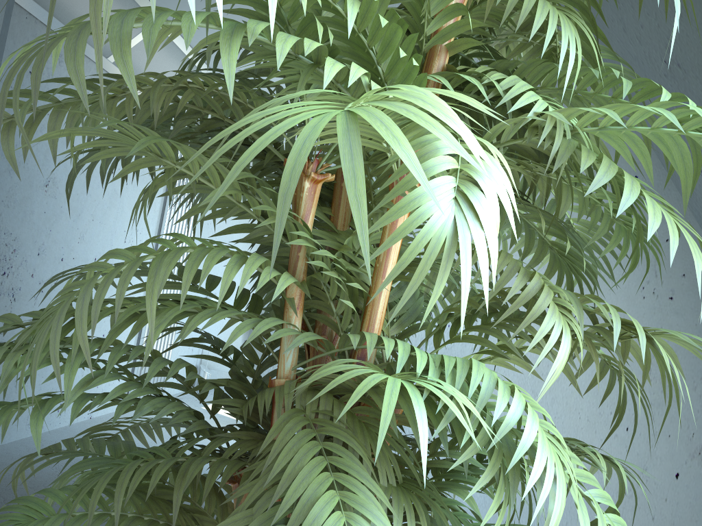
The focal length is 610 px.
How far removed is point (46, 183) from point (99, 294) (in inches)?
65.3

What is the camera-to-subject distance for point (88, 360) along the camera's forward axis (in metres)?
0.57

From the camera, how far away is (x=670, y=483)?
1.66 meters

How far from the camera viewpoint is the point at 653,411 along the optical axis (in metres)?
1.69

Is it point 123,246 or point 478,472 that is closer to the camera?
point 478,472

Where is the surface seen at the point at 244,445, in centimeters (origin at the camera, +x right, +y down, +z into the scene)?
(-12, 21, 70)

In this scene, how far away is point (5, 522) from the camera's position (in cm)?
59

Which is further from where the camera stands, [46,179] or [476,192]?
[46,179]

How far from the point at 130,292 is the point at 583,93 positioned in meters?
1.55

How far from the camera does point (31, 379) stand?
595 millimetres

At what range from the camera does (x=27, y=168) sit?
79.8 inches

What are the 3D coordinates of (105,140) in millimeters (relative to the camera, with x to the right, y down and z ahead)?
(-274, -136, 678)

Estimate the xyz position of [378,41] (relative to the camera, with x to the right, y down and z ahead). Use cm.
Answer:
(3, -22, 61)

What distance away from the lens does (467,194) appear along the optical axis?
1.42 feet

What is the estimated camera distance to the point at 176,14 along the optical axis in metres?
0.47

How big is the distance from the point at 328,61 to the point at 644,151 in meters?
0.39

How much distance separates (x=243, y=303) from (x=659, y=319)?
4.49ft

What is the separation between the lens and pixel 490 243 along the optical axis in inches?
16.7

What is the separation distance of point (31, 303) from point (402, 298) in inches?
74.6

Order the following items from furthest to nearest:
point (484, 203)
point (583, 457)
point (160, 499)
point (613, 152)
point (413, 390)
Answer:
point (613, 152), point (583, 457), point (160, 499), point (413, 390), point (484, 203)

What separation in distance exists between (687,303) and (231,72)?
5.36 ft

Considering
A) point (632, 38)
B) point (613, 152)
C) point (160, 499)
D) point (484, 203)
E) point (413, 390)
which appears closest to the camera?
point (484, 203)
